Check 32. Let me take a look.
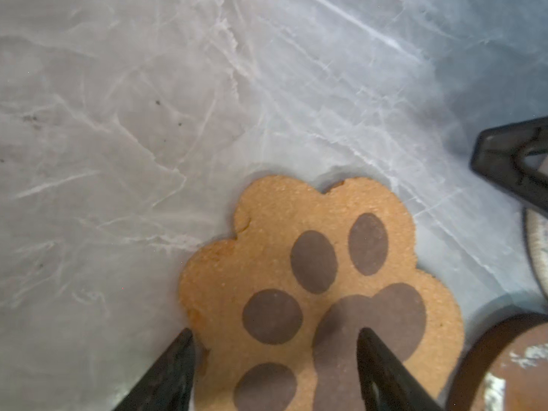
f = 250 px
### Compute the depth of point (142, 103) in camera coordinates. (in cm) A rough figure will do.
11 cm

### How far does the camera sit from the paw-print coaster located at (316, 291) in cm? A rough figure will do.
11 cm

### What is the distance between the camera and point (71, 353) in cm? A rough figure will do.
10 cm

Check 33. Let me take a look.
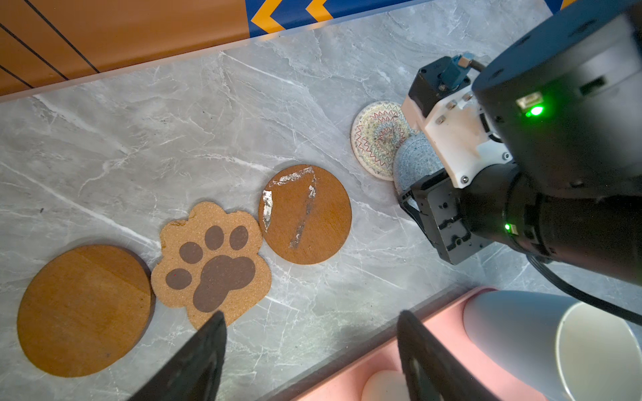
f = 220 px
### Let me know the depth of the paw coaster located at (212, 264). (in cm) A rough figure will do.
24 cm

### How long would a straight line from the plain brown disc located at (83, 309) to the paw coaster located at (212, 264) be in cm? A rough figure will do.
12 cm

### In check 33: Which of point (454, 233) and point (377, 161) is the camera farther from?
point (377, 161)

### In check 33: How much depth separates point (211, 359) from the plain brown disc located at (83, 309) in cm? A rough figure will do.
13 cm

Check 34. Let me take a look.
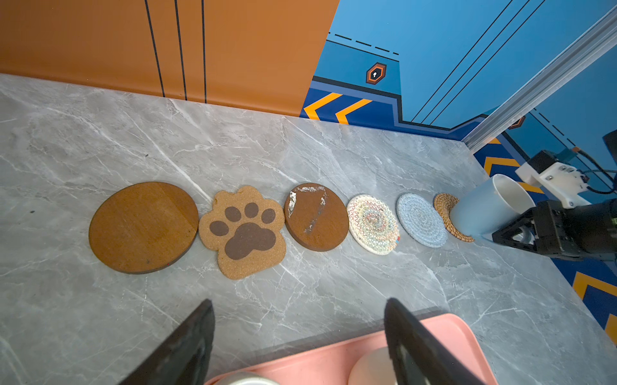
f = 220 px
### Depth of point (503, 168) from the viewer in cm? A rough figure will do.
64 cm

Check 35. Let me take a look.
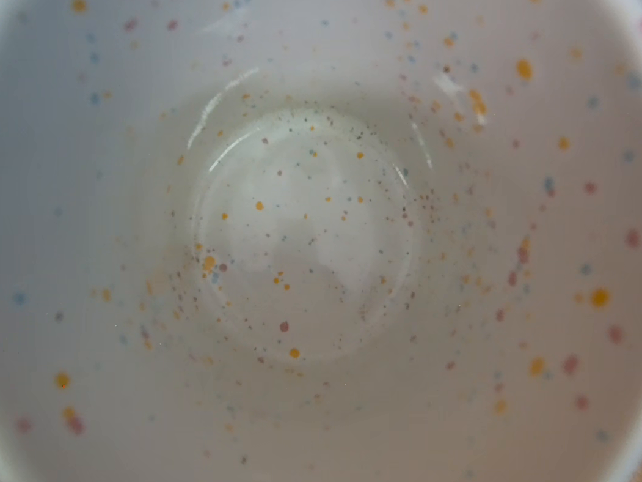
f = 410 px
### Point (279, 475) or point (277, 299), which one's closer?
point (279, 475)

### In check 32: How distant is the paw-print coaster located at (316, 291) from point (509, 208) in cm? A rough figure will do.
12 cm

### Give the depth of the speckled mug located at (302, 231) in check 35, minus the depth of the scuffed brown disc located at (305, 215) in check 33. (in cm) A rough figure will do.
-13 cm

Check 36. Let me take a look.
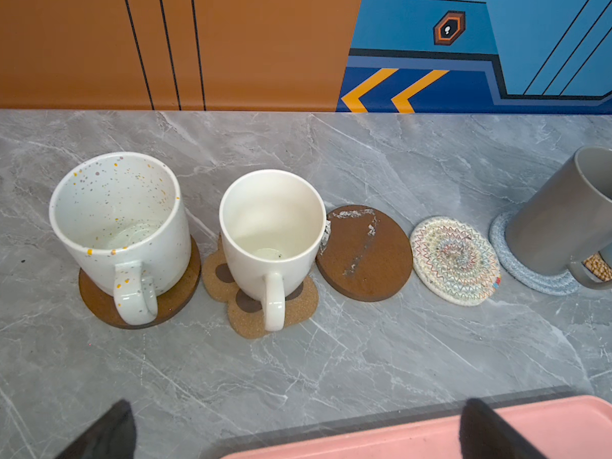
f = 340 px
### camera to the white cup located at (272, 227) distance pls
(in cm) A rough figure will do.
33 cm

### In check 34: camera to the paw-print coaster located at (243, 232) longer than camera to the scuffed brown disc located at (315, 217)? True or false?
false

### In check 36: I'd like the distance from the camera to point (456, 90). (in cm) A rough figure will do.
55 cm

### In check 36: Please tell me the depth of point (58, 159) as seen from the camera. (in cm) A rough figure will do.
40 cm

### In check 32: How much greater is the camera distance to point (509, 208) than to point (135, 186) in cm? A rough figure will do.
3 cm

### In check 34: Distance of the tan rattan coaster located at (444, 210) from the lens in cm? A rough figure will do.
46 cm

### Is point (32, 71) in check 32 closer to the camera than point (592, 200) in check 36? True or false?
true

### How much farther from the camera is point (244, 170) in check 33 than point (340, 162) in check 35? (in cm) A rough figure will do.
14 cm

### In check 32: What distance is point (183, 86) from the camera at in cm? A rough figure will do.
11 cm

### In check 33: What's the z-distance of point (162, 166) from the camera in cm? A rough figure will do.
26 cm

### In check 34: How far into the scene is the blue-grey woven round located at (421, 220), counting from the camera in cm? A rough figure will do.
42 cm

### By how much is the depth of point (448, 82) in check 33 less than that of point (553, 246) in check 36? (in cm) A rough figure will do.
19 cm

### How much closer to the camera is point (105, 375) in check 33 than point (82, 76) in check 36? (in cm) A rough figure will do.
22 cm

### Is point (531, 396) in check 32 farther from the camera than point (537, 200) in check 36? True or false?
false

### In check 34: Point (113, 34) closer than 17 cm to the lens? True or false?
false

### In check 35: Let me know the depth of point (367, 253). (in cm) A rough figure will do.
13 cm

